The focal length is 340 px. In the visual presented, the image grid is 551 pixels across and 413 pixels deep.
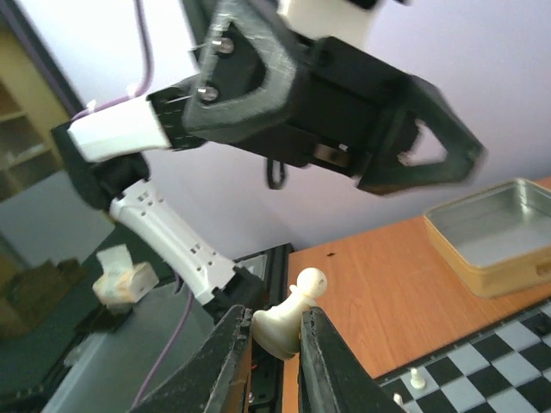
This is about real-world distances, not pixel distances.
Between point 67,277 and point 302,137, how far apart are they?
154.62 inches

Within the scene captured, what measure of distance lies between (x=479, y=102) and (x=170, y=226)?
614 mm

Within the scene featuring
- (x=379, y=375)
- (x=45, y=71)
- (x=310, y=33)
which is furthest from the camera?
(x=45, y=71)

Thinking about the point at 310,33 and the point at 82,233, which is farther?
the point at 82,233

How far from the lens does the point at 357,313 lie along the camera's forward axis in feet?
1.760

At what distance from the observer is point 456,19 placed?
1.936ft

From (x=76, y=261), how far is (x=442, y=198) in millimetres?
3876

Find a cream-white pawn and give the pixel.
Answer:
[288,323]

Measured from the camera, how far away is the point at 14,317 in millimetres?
2805

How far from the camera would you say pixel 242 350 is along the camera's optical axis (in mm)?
74

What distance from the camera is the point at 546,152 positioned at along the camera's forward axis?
2.215 feet

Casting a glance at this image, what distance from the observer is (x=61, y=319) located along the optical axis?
2.833 metres

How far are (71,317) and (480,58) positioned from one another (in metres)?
3.239

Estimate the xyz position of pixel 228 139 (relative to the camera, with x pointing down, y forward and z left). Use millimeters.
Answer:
(-29, 148, 20)

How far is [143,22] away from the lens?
0.621m

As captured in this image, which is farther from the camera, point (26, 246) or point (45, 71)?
point (26, 246)

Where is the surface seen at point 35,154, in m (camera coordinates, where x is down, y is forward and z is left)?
(-0.496, 3.268, 2.349)

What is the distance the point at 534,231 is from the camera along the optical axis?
1.809ft
